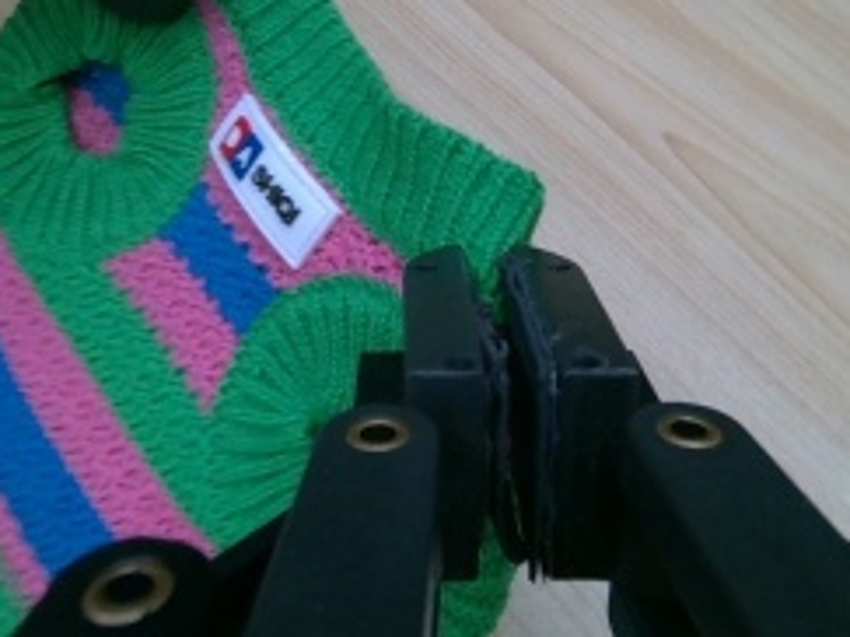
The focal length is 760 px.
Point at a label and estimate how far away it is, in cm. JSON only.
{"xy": [281, 194], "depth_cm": 14.3}
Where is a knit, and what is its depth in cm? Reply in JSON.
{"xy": [40, 376], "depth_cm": 15.6}
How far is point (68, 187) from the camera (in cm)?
17.0
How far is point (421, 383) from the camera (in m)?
0.075
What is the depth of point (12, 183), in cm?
17.3
